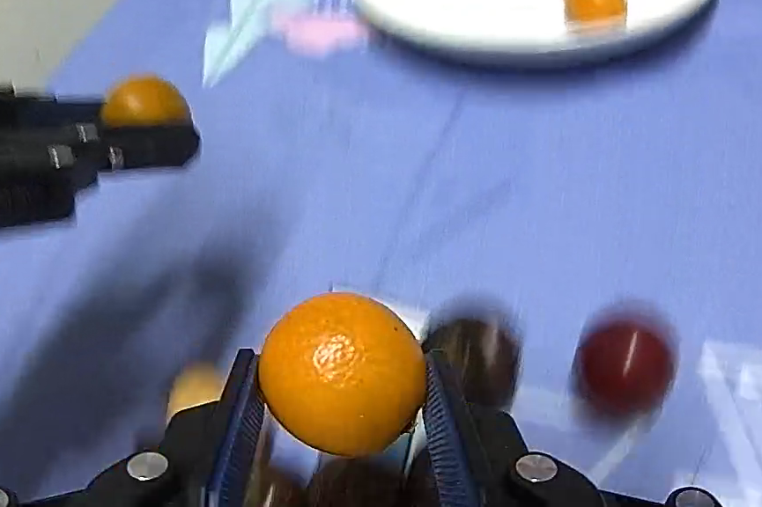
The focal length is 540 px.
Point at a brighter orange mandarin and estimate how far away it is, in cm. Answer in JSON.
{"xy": [342, 373], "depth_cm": 10.3}
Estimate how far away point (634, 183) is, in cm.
22.4
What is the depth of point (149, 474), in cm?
7.1
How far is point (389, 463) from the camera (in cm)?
18.4
